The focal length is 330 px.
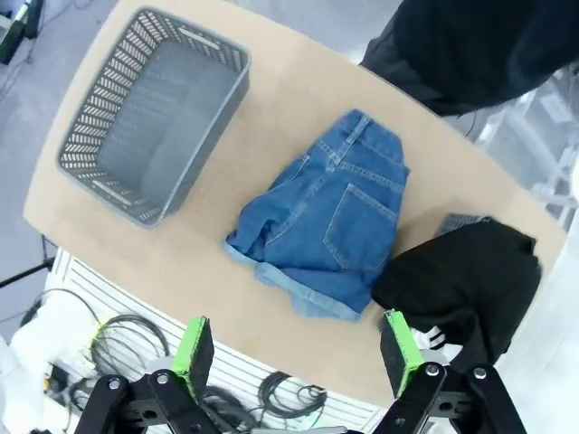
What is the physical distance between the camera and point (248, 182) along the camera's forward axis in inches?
22.77

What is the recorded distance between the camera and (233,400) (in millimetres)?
783

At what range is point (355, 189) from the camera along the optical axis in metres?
0.556

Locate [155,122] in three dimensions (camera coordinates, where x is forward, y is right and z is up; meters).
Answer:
(0.550, -0.245, 0.177)

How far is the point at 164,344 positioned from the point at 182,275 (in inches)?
11.37

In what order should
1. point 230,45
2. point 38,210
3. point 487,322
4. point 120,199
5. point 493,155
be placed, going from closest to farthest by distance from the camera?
point 230,45 < point 487,322 < point 120,199 < point 38,210 < point 493,155

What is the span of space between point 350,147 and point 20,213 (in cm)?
183.2

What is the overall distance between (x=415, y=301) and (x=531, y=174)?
4.997 ft

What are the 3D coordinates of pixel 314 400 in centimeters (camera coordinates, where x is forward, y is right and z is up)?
(80.0, 7.0, -49.5)

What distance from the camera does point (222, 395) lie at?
777mm

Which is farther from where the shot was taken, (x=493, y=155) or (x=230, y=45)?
(x=493, y=155)

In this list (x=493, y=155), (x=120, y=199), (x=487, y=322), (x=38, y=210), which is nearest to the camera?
(x=487, y=322)

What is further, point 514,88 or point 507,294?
point 514,88

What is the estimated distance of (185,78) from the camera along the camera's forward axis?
0.541m

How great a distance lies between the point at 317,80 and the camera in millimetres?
556

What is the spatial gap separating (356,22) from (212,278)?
4.514ft

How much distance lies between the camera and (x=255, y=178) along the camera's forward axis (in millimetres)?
578

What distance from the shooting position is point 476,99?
597 mm

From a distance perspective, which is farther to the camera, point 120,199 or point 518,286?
point 120,199

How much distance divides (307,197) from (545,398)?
5.535ft

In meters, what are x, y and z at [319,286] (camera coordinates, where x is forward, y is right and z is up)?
(0.559, 0.054, -0.117)

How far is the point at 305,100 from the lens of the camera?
0.561m

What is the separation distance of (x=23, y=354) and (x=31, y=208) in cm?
32.6
